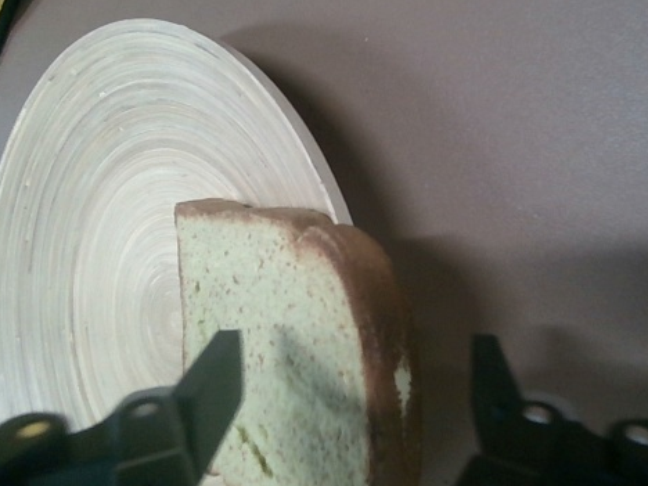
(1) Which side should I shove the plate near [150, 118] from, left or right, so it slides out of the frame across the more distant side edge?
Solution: left
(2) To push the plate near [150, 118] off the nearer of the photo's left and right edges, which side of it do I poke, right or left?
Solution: right
